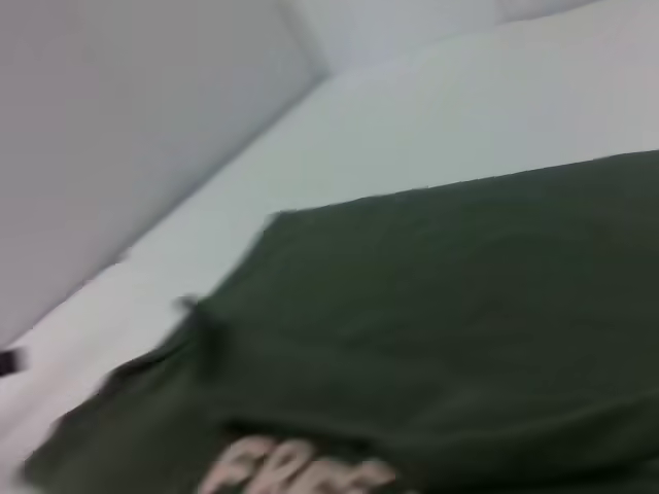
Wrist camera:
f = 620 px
[INFO] the point at (98, 208) range from camera (metres): 0.90
[INFO] depth to the point at (199, 167) (metres): 1.03
[INFO] the point at (367, 20) depth (from camera) (metres): 1.10
